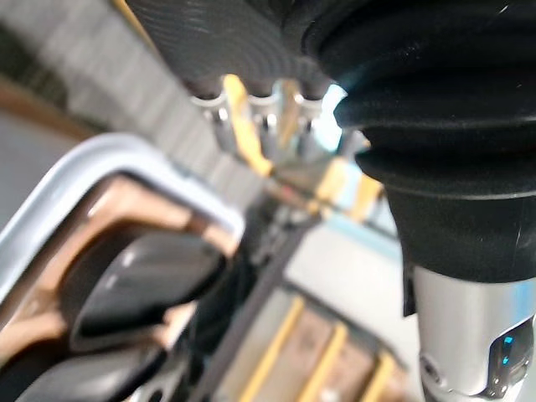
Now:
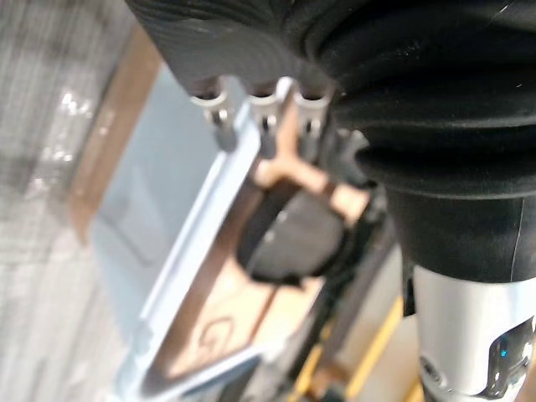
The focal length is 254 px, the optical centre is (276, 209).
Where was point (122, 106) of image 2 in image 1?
out of view
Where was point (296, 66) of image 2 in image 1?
on the gripper
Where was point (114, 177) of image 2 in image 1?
out of view
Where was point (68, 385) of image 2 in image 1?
out of view
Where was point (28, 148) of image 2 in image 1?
out of view
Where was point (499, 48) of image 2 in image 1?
on the gripper
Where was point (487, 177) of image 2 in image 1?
on the gripper
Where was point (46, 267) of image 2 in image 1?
out of view
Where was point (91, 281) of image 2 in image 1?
out of view
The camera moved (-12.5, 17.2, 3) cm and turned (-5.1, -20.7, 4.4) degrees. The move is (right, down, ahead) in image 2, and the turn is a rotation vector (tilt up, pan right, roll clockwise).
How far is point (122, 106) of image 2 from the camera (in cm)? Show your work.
Match in image 1: out of view, so can't triangulate
Estimated depth ~ 49.3 cm
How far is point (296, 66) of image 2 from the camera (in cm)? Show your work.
Match in image 1: it moves with the camera, so can't triangulate
Estimated depth ~ 9.1 cm
